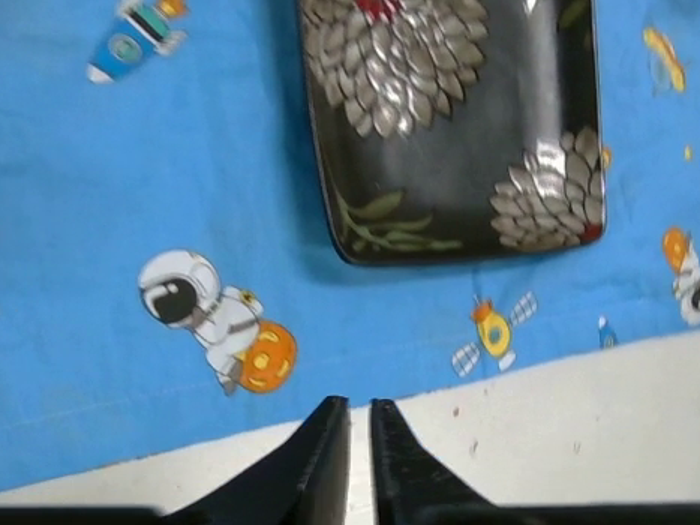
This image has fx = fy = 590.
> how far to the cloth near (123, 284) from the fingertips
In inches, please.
6 inches
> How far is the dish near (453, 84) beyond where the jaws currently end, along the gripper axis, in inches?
9 inches
